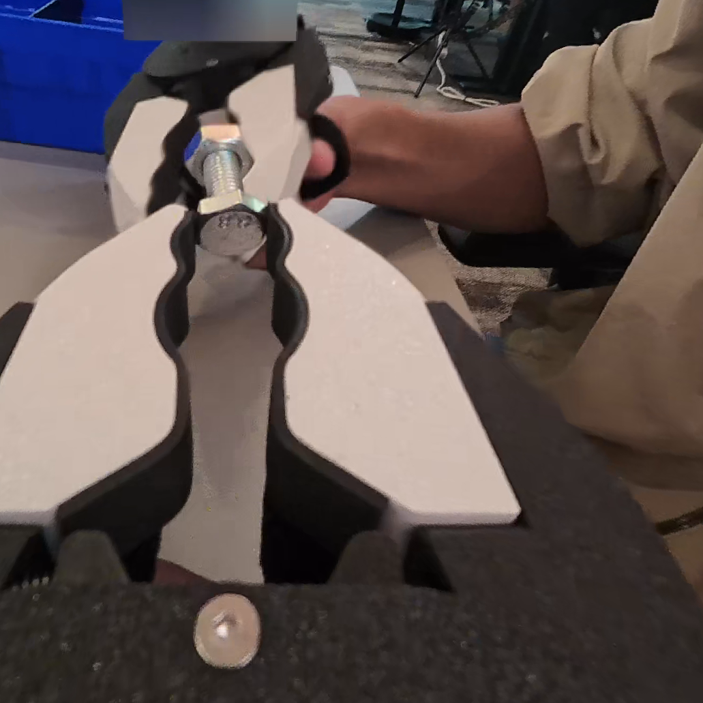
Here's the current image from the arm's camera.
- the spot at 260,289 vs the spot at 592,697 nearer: The spot at 592,697
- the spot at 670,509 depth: 38.3 cm
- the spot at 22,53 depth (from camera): 30.9 cm
